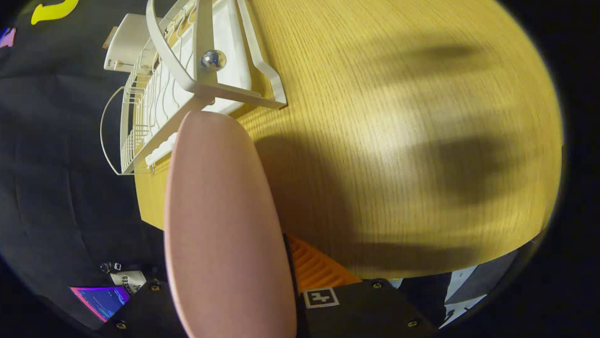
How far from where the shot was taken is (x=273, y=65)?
0.569 feet

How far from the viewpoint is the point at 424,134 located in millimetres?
107

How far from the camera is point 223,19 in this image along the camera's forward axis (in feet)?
0.663

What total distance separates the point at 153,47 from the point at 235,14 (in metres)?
0.204

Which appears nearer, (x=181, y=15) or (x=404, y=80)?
(x=404, y=80)

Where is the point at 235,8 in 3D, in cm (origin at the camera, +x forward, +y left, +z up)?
(18.4, 7.6, 25.1)

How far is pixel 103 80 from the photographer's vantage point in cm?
56.9

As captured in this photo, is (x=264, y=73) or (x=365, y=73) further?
(x=264, y=73)

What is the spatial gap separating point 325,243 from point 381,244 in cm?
4.4

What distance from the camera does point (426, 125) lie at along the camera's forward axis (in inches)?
4.16

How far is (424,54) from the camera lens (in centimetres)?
9.6

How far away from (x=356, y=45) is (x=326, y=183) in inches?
4.85

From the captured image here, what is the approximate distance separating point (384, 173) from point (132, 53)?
603 mm

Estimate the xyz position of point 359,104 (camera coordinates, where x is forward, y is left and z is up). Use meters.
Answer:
(0.130, -0.042, 0.049)

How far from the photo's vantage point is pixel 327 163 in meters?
0.148

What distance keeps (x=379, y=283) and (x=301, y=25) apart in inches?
9.08

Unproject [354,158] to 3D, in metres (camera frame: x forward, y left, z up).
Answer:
(0.136, -0.037, 0.008)

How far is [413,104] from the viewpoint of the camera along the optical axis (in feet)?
0.356

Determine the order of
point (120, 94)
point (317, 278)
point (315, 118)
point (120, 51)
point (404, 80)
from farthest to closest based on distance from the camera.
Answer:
point (120, 94), point (120, 51), point (315, 118), point (404, 80), point (317, 278)

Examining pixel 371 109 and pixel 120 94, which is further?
pixel 120 94

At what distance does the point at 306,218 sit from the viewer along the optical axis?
0.520 ft

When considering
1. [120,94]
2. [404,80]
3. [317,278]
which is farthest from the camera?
[120,94]

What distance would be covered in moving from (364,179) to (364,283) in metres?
0.076
